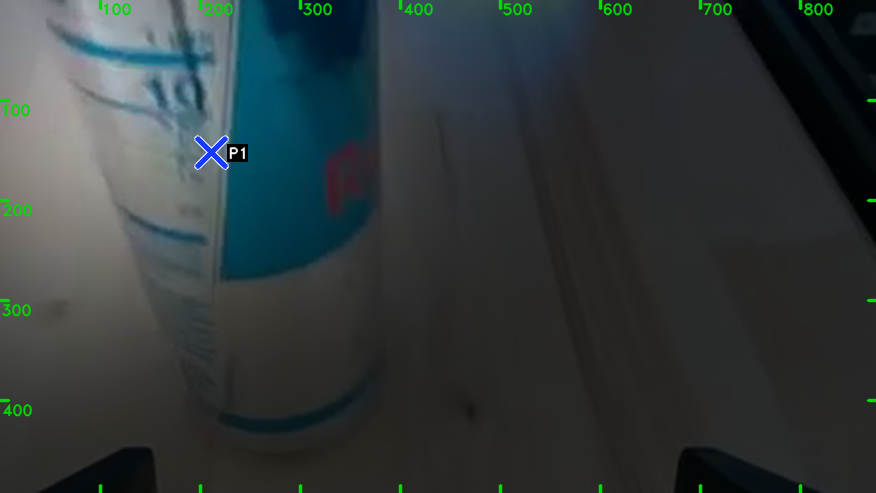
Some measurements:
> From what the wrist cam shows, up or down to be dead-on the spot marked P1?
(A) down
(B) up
(B) up
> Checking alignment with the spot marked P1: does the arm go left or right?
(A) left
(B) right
(A) left
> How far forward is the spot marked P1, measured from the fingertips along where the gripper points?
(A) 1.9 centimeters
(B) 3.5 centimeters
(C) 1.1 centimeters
(B) 3.5 centimeters
